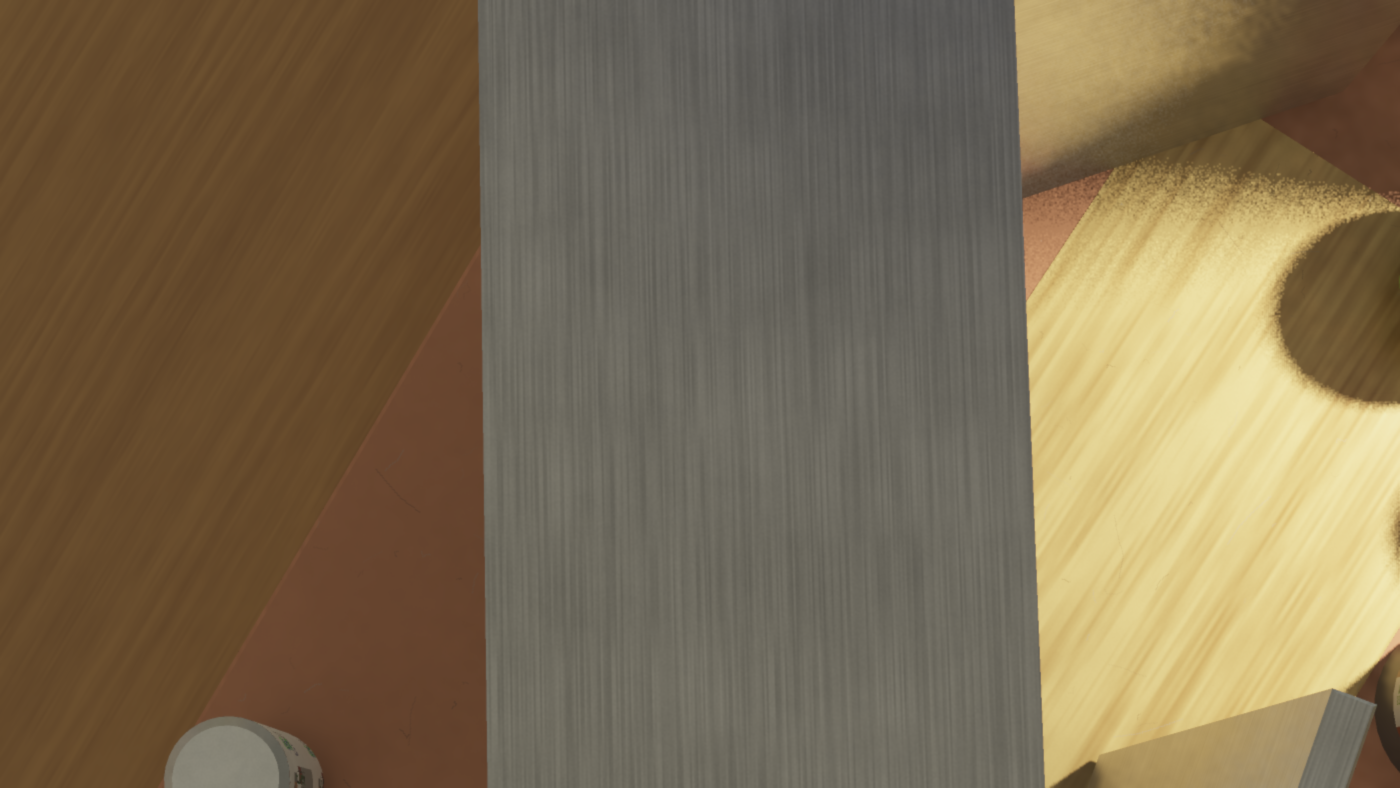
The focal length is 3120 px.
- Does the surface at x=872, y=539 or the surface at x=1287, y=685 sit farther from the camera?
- the surface at x=1287, y=685
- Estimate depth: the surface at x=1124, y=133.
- ~1.41m
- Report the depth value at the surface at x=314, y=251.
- ~2.13m
